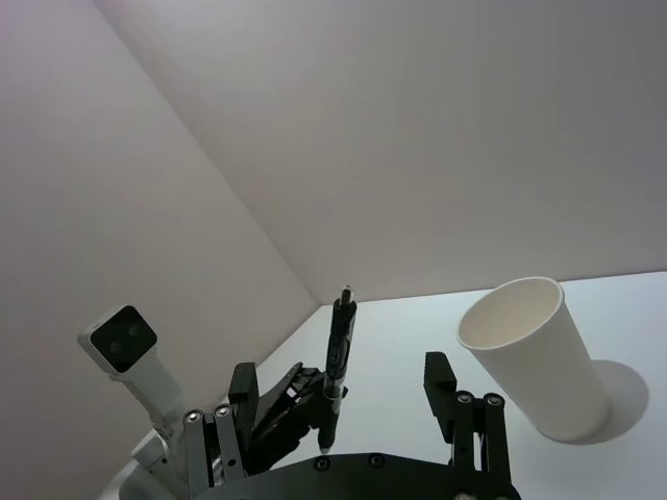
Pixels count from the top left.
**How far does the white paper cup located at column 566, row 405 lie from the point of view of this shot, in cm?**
31.3 centimetres

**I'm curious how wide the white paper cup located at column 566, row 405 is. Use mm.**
72 millimetres

